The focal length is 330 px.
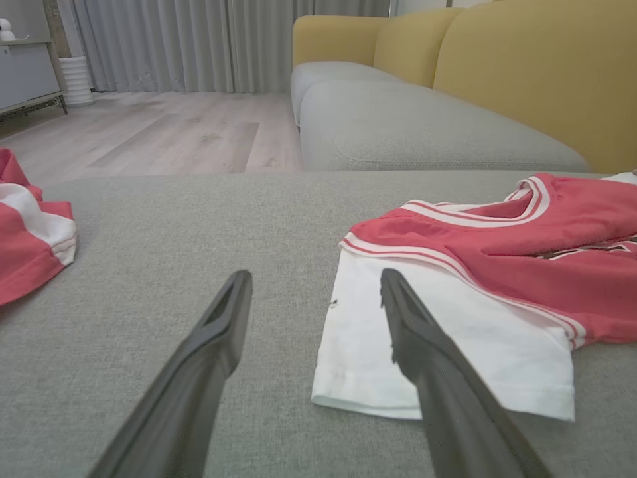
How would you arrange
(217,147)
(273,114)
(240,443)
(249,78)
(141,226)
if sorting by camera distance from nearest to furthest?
1. (240,443)
2. (141,226)
3. (217,147)
4. (273,114)
5. (249,78)

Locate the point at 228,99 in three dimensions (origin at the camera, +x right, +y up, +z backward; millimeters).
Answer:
(-808, 1261, -2968)

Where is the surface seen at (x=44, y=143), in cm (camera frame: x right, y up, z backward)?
(-149.2, 52.2, -173.0)

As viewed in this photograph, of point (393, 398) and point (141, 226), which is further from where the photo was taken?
point (141, 226)

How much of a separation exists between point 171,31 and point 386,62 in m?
2.168

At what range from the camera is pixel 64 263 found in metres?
0.233

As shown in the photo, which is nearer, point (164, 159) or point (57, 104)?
point (164, 159)

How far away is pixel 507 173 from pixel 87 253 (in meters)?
0.474

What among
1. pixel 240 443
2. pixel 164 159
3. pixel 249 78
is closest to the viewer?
pixel 240 443

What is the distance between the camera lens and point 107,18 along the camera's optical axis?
295.0 centimetres

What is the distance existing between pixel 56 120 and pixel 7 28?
0.586 meters

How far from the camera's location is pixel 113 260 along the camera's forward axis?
0.241m

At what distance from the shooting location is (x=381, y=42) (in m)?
2.340

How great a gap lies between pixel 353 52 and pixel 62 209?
2.694 metres

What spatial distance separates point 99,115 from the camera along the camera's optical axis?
232.6 centimetres

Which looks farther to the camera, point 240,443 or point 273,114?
point 273,114

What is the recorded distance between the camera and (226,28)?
308.3cm

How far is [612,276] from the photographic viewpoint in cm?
19.1

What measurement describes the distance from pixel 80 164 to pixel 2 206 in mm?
1563

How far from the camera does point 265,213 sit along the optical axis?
0.305 m

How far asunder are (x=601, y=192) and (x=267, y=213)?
0.297 metres

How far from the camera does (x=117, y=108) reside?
254.9 cm

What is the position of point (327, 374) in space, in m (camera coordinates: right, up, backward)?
(0.005, -0.069, -0.162)
